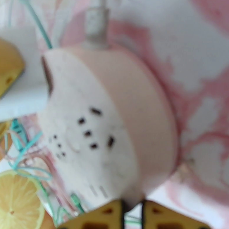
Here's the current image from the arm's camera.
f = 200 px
[request] sideways move needed to align with the socket @ (x=110, y=119)? Measure in cm. Round it.
[reply] 1 centimeter left
[request] sideways move needed to align with the plug @ (x=17, y=102)?
A. 6 centimeters left
B. 6 centimeters right
[reply] A
[request] how about the plug @ (x=17, y=102), up or down from the gripper's centerline in the gripper cam?
A. down
B. up
[reply] B
